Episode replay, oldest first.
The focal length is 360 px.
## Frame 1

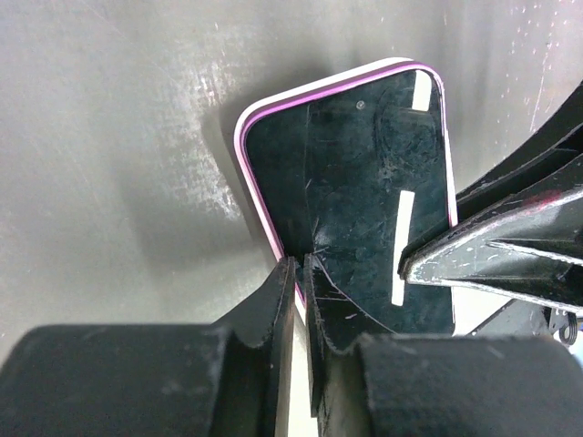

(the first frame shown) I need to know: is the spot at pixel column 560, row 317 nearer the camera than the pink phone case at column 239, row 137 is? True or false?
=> false
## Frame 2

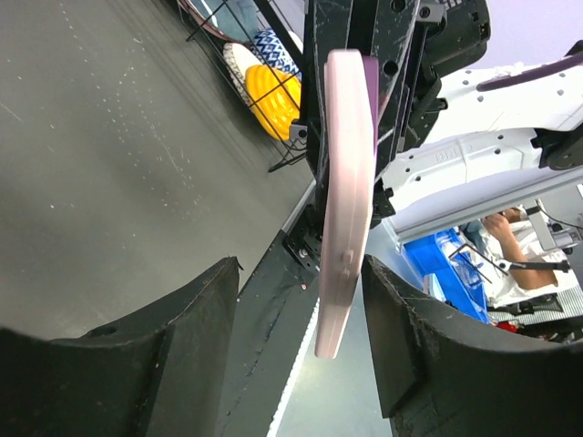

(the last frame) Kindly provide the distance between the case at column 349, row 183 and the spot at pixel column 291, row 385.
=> ~0.400 meters
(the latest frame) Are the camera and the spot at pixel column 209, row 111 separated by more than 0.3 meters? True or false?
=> true
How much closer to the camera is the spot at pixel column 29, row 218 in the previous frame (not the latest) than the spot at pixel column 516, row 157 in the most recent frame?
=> 0.337 meters
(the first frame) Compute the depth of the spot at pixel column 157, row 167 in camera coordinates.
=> ~0.121 meters
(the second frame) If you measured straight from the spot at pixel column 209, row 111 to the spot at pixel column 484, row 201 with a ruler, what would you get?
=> ~0.649 meters
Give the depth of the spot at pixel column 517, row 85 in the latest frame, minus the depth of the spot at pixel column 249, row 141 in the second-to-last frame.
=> 0.228 meters
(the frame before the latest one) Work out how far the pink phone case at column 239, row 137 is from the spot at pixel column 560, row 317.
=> ~0.427 meters
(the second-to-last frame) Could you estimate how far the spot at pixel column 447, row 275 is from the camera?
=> ~0.156 meters
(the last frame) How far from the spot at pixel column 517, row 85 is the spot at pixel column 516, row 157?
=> ~0.116 meters
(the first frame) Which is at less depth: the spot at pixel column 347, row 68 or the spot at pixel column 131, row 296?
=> the spot at pixel column 131, row 296
